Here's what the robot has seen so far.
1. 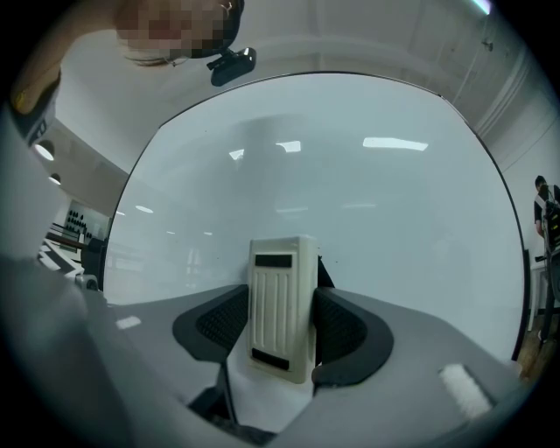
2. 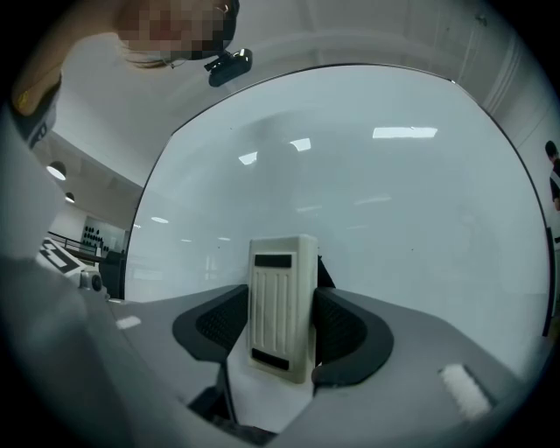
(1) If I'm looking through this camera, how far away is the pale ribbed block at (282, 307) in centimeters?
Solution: 8.3 cm.
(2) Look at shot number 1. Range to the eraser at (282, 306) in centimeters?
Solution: 8.5 cm.
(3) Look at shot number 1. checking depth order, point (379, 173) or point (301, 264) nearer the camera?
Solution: Point (301, 264).
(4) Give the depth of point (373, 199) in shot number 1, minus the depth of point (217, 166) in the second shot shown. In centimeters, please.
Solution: -10.1 cm.
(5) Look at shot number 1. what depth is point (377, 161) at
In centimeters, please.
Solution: 15.0 cm.
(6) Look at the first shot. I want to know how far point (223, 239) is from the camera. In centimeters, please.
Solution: 16.9 cm.
